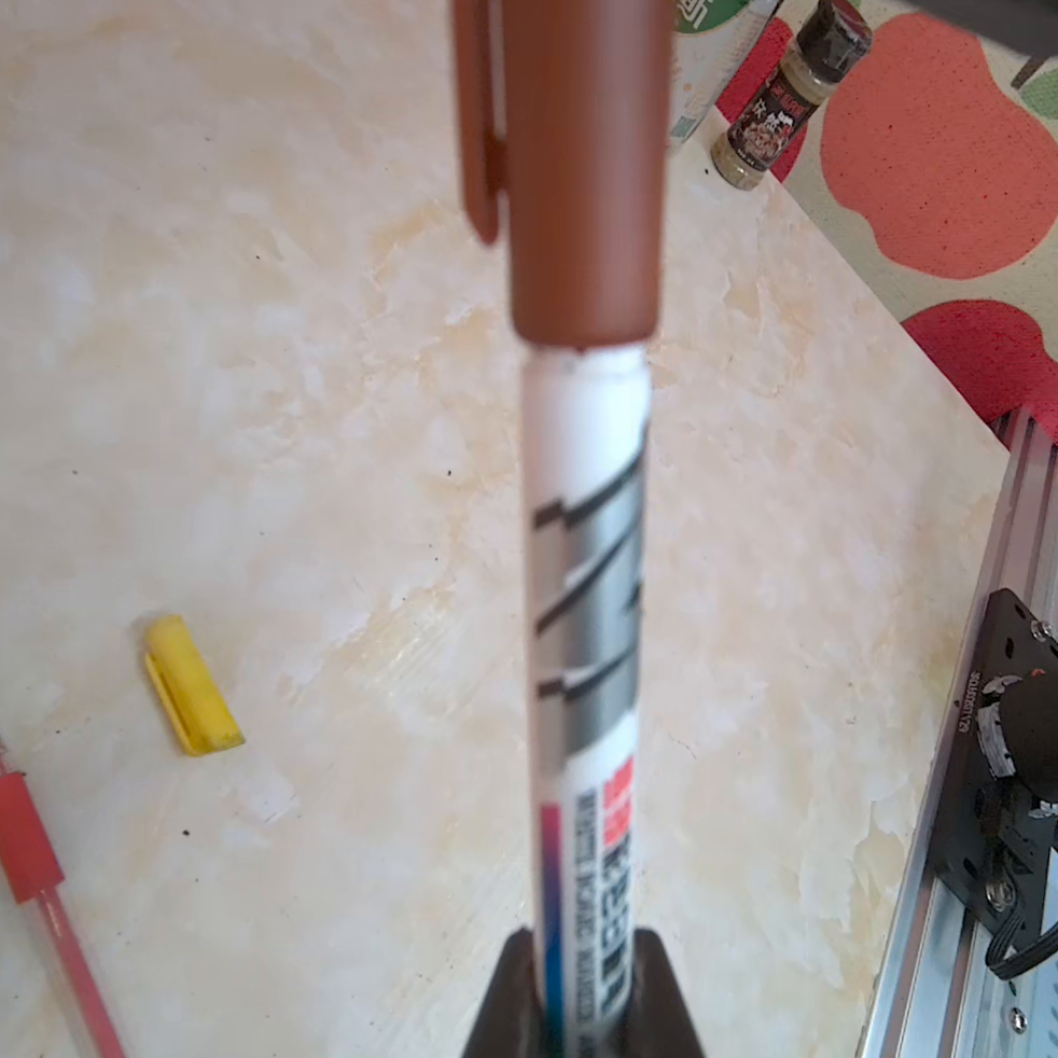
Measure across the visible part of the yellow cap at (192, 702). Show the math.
Real size ≈ 4.0 cm
Edge pixels: (152, 625), (218, 750)
Size in pixels = √((218 − 152)² + (750 − 625)²) = 141 px
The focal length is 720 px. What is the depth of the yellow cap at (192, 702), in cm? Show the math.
Depth = focal length × real size / size in pixels = 720 × 4.0 / 141 = 20.4 cm
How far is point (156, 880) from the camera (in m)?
0.199
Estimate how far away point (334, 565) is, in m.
0.257
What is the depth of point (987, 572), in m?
0.475
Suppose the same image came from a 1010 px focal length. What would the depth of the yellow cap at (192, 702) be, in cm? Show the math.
Depth = focal length × real size / size in pixels = 1010 × 4.0 / 141 = 28.7 cm
